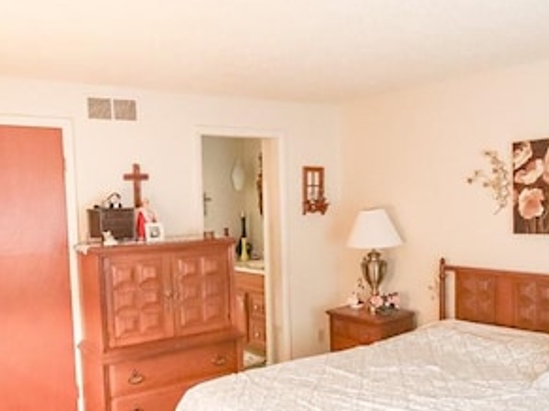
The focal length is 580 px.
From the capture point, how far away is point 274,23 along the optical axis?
271 centimetres

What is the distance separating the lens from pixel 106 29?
2753 millimetres

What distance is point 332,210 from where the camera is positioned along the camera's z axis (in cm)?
516

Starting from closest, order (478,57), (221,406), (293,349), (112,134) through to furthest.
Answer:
(221,406) < (478,57) < (112,134) < (293,349)

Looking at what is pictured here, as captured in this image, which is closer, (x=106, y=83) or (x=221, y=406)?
(x=221, y=406)

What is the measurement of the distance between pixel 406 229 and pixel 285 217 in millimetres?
1012

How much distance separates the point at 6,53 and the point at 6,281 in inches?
57.2

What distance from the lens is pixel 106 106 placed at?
4.08 meters

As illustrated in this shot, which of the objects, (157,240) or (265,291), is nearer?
(157,240)

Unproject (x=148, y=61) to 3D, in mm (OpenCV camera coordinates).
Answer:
(-718, -817, 3384)

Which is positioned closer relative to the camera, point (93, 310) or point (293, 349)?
point (93, 310)

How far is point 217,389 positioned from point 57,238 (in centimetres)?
171

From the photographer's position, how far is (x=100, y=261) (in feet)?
11.8

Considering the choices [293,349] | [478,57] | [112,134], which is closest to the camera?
[478,57]

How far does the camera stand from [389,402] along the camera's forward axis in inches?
102

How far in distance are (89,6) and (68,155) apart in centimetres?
167

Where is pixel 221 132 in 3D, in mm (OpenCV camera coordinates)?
(-405, -555, 4545)

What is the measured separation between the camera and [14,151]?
3763mm

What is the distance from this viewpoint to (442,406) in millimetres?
2524

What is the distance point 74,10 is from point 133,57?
2.62ft

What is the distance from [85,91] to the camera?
158 inches

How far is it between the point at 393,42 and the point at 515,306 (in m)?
1.89

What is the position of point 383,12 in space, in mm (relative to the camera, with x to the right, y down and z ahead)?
(487, -847, 2583)
